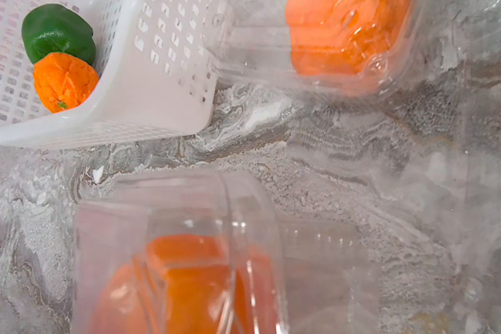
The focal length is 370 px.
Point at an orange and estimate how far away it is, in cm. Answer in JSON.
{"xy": [349, 0], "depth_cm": 17.8}
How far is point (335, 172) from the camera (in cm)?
23.0
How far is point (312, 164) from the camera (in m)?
0.24
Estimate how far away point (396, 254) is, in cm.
19.9
